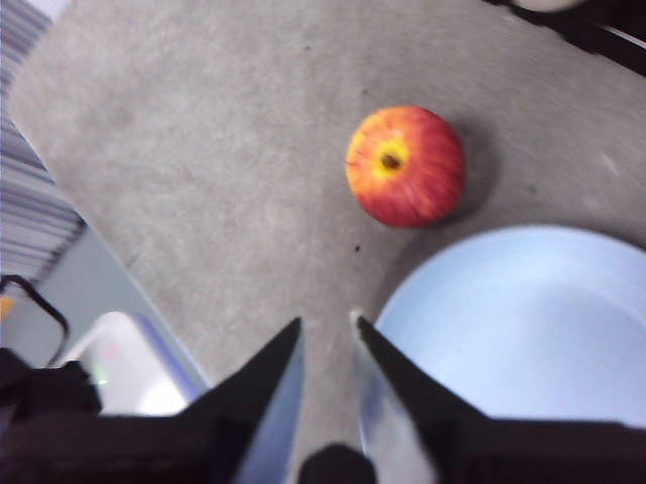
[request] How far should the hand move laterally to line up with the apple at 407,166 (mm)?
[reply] 44 mm right
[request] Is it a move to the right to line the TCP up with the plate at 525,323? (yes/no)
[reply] Yes
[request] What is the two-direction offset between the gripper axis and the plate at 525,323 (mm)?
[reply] 116 mm right, 72 mm down
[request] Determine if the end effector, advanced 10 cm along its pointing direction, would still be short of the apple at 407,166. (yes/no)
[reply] Yes
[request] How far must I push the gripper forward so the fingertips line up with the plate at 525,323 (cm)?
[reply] 12.0 cm
